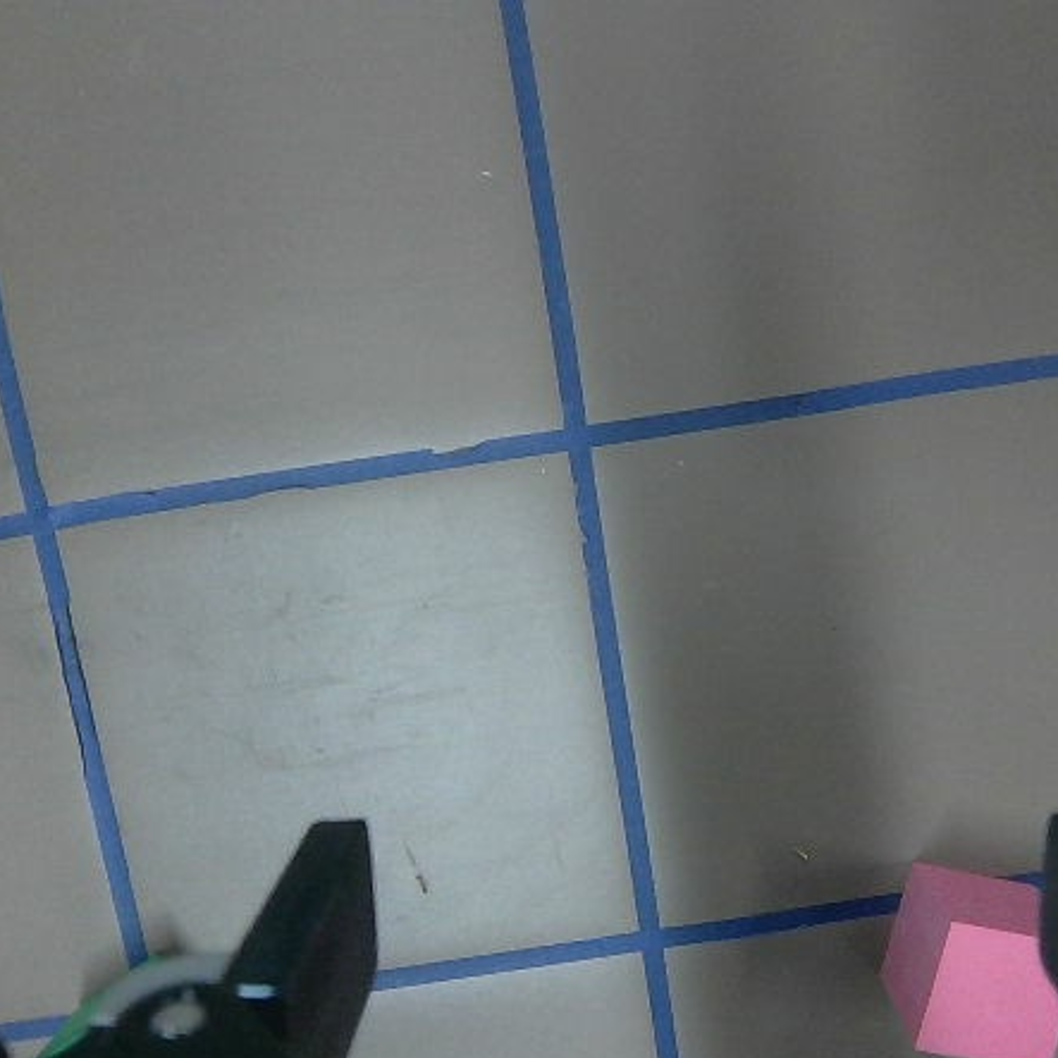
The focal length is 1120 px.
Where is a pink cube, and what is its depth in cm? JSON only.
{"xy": [970, 989], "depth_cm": 46.9}
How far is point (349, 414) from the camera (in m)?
0.481
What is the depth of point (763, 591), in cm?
49.8
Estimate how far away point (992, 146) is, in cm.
47.0
